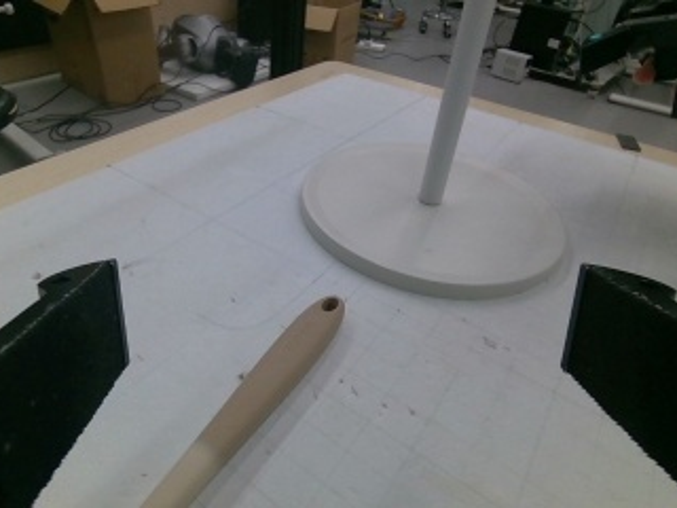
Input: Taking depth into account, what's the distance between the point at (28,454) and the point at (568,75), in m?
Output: approx. 3.30 m
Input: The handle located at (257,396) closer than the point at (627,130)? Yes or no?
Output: yes
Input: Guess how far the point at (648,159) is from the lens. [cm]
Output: approx. 53 cm
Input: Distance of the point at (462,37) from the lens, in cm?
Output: approx. 30 cm
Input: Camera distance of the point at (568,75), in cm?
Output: approx. 284 cm
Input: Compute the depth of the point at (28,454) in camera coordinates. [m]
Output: approx. 0.06 m
